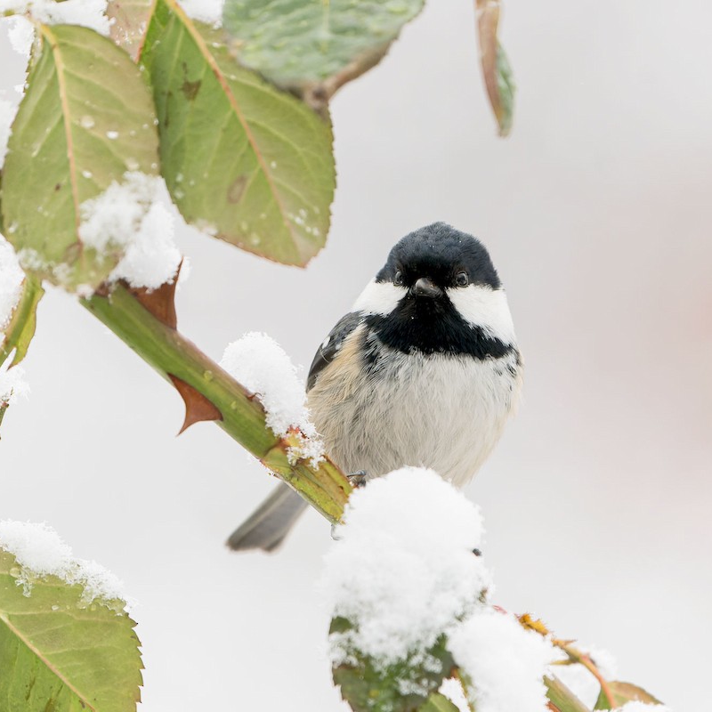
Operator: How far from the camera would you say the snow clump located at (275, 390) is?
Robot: 36.3 cm.
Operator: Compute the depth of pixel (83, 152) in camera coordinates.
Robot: 33.1 cm.
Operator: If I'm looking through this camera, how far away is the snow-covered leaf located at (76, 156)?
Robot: 33.0 cm.
